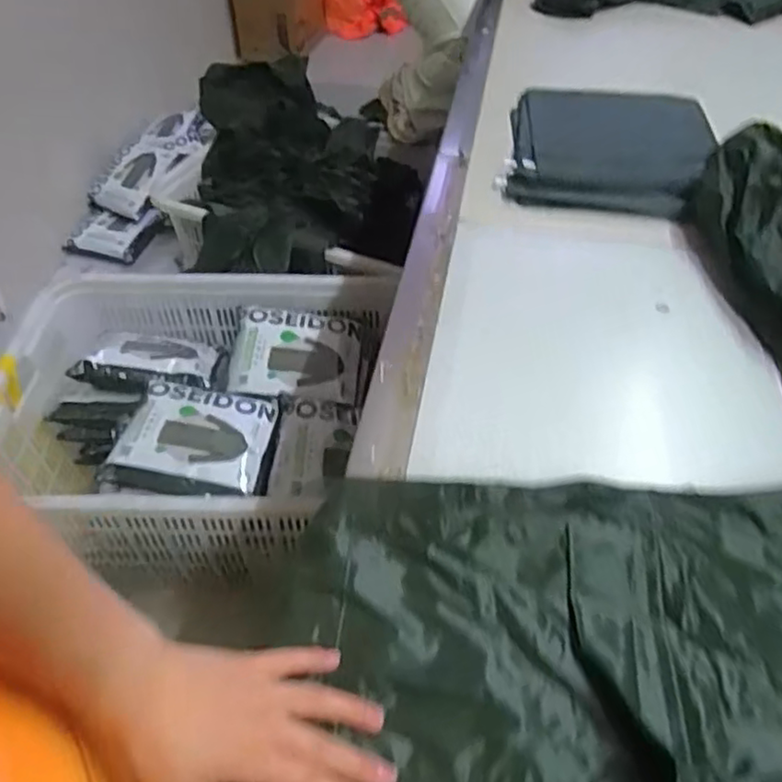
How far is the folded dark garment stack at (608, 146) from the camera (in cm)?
93.7
